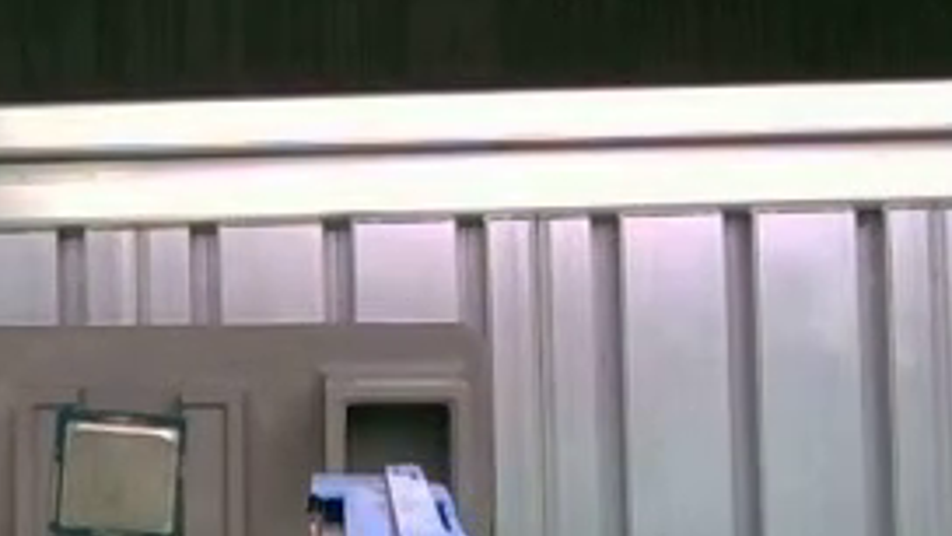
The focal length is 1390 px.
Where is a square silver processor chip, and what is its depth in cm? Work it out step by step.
Position in the image: (113, 457)
Edge pixels: (59, 475), (175, 480)
Span in pixels = √((175 − 59)² + (480 − 475)²) = 116 px
Actual span ≈ 3.3 cm
Depth = focal length × actual span ÷ span in pixels = 1390 × 3.3 ÷ 116 = 39.5 cm
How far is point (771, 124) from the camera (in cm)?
41.1
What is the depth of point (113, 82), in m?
1.229
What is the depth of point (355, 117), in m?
0.414
